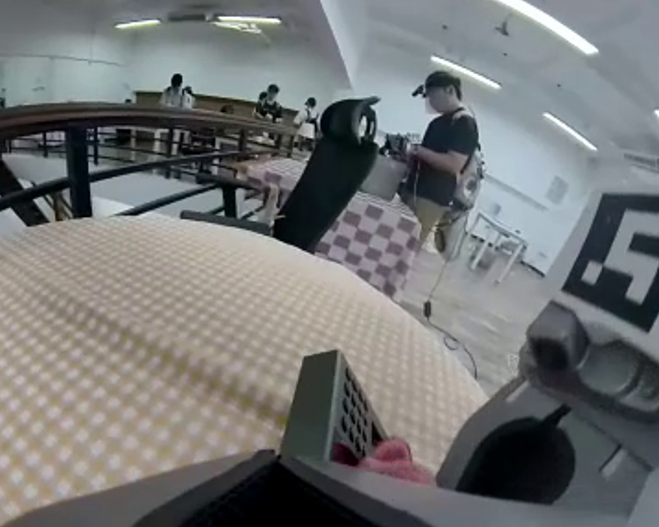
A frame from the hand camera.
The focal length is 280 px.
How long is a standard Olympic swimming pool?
An Olympic swimming pool is 50 metres long.
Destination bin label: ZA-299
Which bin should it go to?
Bin ZA-299
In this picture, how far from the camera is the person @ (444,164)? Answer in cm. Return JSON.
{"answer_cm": 163.9}
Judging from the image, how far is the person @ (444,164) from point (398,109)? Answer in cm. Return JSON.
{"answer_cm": 534.0}
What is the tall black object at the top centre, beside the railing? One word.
Chair
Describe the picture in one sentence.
A wide-angle view of a bright white room shows a table with a checked cloth in front, a gripper at the edge, and people standing at tables further back.
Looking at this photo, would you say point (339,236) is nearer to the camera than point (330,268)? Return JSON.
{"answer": false}
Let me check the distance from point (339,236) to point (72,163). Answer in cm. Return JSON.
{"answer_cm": 119.2}
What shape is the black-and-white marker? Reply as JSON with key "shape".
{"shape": "square"}
